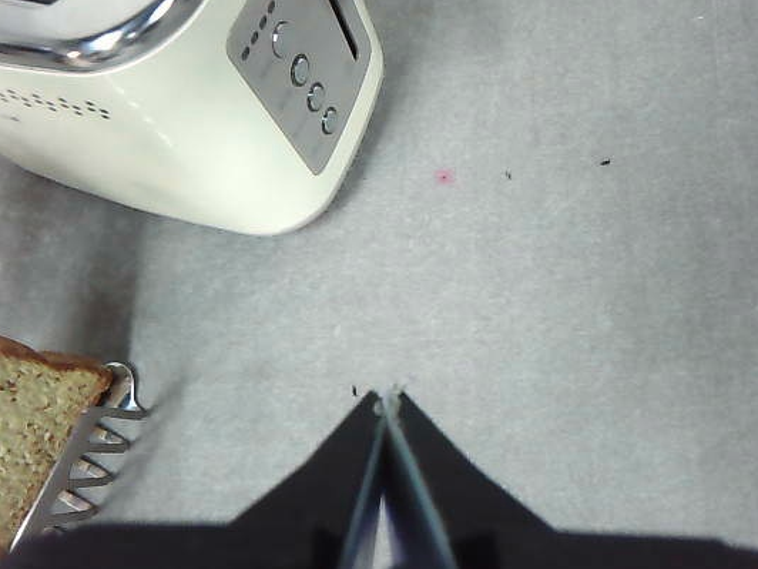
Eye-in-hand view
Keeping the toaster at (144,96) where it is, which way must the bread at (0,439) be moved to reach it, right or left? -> right
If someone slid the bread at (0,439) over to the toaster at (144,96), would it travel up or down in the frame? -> up
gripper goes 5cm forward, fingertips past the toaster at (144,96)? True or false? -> False.
